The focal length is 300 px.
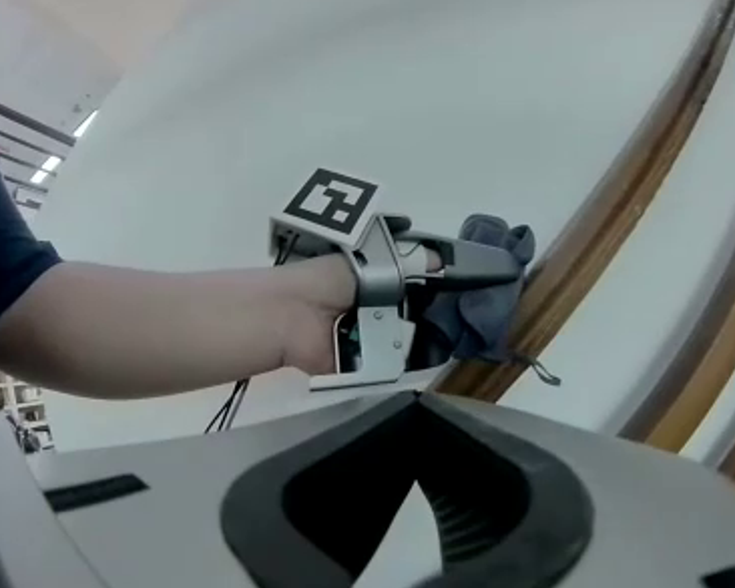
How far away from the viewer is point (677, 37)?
0.770ft

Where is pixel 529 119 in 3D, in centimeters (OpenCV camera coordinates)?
(21.4, -23.6, 32.9)

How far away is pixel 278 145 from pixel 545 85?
0.42 meters

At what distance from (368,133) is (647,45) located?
50.0cm

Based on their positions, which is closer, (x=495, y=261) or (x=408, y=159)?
(x=495, y=261)

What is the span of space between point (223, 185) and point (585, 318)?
1.803ft

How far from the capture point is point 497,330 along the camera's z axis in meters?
0.23

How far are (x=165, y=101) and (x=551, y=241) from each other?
2.549 feet

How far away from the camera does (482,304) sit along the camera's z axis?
0.24m

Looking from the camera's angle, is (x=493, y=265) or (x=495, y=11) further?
(x=495, y=11)

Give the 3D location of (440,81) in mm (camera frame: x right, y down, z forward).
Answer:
(97, -309, 366)

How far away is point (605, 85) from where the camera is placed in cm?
29.0

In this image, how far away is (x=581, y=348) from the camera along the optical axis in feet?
0.93

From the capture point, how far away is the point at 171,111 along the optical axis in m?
0.52

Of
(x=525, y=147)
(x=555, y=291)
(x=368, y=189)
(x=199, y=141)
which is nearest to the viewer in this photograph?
(x=368, y=189)

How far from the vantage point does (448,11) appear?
0.36m

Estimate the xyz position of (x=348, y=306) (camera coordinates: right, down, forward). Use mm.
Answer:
(-13, 8, 209)

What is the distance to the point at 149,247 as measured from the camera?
51.7cm

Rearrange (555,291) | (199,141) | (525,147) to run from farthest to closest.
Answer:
(199,141) > (525,147) > (555,291)

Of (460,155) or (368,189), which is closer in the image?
(368,189)

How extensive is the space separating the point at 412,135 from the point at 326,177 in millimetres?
221

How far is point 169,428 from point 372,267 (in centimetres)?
53.8

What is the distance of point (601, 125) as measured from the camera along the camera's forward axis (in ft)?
0.97
